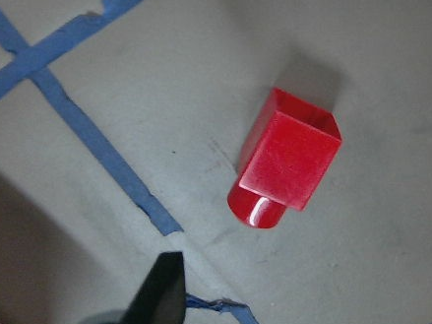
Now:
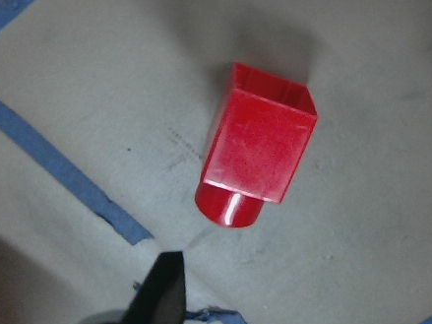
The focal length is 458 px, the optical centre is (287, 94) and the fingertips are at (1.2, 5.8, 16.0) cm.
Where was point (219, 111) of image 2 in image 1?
[257, 127]
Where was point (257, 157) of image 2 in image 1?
[287, 169]
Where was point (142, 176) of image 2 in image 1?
[181, 176]
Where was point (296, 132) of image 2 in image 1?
[323, 152]
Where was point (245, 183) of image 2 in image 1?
[274, 190]
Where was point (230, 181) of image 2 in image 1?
[262, 188]
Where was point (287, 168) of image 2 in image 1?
[311, 182]
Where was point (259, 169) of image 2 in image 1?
[287, 180]
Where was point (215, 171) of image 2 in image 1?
[250, 178]
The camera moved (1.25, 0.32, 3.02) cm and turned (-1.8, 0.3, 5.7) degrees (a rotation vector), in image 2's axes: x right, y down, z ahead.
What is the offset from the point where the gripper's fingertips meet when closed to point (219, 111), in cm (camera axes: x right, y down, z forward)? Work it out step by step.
Same point in image 1: (257, 127)
Lens distortion: small
Without the rotation = (257, 127) rotated by (1.8, -0.3, -5.7) degrees = (257, 116)
Parallax in x = 257 - 219 = 38 px
Pixels from centre = 257 - 287 = -30 px
Depth = (focal length × move right - pixels from centre × move ahead) / parallax = (458 × 1.25 - (-30) × 3.02) / 38 = (572.5 - (-90.6)) / 38 = 663.1 / 38 = 17.4 cm
Right of the camera = (x - centre x) × depth / focal length = (219 - 287) × 17.4 / 458 = -2.6 cm
Down from the camera = (y - centre y) × depth / focal length = (111 - 94) × 17.4 / 458 = 0.6 cm
From the fingertips = (right, down, depth) - fingertips = (-2.6, 0.6, 17.4) - (1.2, 5.8, 16.0) = (-3.8, -5.2, 1.4) cm
Is that point where the fingertips would close? no
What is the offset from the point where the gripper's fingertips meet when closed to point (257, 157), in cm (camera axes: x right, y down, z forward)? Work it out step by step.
Same point in image 1: (287, 169)
Lens distortion: small
Without the rotation = (287, 169) rotated by (1.8, -0.3, -5.7) degrees = (291, 154)
Parallax in x = 291 - 257 = 34 px
Pixels from centre = 291 - 287 = 4 px
Depth = (focal length × move right - pixels from centre × move ahead) / parallax = (458 × 1.25 - 4 × 3.02) / 34 = (572.5 - 12.08) / 34 = 560.42 / 34 = 16.5 cm
Right of the camera = (x - centre x) × depth / focal length = (257 - 287) × 16.5 / 458 = -1.1 cm
Down from the camera = (y - centre y) × depth / focal length = (157 - 94) × 16.5 / 458 = 2.3 cm
From the fingertips = (right, down, depth) - fingertips = (-1.1, 2.3, 16.5) - (1.2, 5.8, 16.0) = (-2.3, -3.5, 0.5) cm
Is that point where the fingertips would close? no
